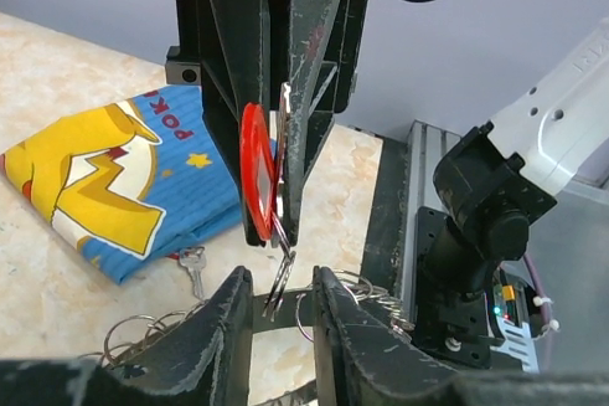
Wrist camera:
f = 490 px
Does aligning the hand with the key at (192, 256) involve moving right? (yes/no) no
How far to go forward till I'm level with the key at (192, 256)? about 0.166m
